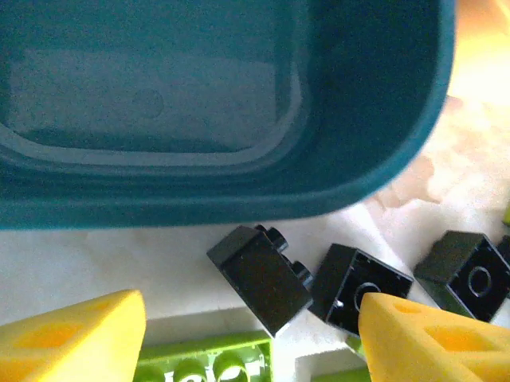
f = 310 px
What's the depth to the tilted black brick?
Roughly 0.105 metres
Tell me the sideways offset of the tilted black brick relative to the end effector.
Right by 0.002 metres
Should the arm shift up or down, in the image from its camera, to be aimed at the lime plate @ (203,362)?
Down
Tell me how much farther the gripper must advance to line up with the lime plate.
Roughly 0.009 metres
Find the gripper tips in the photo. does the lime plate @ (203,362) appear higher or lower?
Lower
